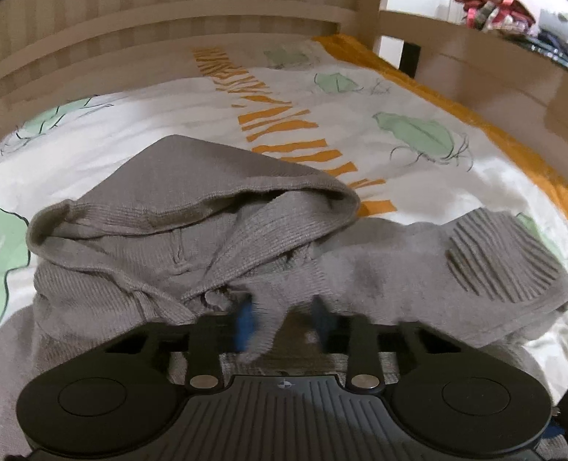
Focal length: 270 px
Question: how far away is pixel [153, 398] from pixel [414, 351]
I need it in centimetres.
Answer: 7.2 cm

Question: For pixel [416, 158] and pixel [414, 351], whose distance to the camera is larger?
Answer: pixel [416, 158]

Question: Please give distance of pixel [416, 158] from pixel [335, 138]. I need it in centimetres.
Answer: 10.9 cm

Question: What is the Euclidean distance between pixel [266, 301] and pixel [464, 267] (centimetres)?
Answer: 16.0 cm

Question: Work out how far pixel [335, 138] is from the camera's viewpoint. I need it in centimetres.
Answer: 33.6 cm

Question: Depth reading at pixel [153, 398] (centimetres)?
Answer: 4.9 cm

